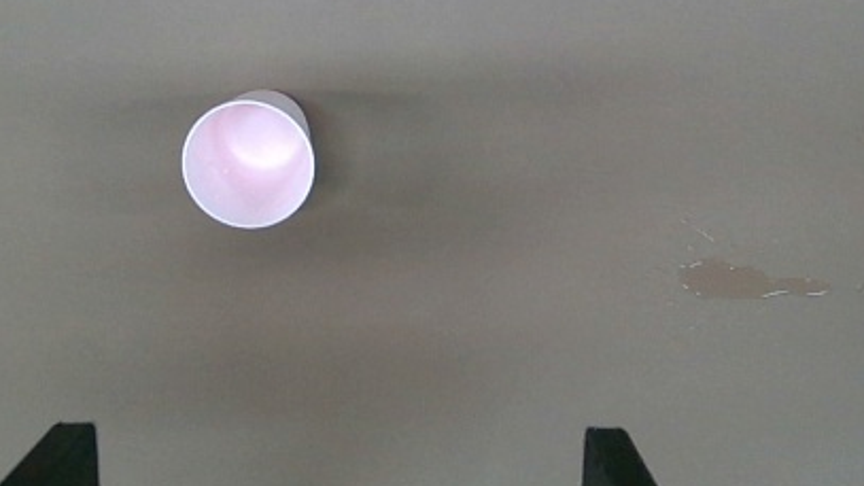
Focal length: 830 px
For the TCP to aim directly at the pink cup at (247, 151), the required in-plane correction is 9.1 centimeters left and 1.7 centimeters up.
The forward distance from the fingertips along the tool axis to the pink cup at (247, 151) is 38.9 centimeters.
